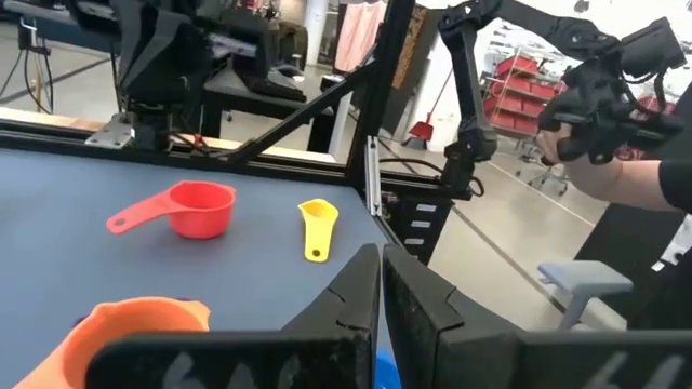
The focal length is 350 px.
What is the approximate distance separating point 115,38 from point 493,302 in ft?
6.822

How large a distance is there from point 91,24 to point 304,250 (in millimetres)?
322

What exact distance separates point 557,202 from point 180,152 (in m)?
4.355

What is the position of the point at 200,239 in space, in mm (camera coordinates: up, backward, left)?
(-49, -415, 177)

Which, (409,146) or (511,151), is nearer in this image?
(409,146)

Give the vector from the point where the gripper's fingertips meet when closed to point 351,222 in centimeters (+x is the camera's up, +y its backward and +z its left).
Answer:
(-1.8, -44.5, 0.6)

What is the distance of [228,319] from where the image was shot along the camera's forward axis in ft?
1.057

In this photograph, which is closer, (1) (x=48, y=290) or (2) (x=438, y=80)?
(1) (x=48, y=290)

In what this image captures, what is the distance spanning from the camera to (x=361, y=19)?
15.790 ft

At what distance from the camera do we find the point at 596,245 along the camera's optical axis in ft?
7.577

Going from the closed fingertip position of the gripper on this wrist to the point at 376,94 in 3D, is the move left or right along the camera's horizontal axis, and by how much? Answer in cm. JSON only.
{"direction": "right", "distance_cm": 3.9}

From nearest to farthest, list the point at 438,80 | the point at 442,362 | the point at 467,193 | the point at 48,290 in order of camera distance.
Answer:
the point at 442,362 → the point at 48,290 → the point at 467,193 → the point at 438,80

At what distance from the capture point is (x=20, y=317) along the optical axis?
0.887 feet

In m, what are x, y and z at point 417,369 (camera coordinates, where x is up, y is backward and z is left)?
(-0.034, -0.070, -0.014)

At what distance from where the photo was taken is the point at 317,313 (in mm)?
63

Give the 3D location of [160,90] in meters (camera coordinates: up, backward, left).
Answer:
(0.099, -0.319, 0.173)

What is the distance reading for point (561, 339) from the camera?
3.5 cm

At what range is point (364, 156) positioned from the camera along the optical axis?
65.1 cm

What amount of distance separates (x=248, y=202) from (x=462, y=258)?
204.9 centimetres

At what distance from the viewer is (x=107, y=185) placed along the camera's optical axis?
1.532 ft

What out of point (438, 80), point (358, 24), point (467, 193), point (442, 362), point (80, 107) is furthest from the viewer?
point (358, 24)

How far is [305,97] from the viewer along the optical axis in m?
0.998

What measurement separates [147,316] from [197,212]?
6.03 inches

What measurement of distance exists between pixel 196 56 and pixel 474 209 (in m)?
3.175

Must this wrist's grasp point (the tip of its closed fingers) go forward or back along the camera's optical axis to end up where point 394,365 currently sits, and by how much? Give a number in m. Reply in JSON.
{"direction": "forward", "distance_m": 0.170}

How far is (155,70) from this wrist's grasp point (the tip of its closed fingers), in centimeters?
29.1
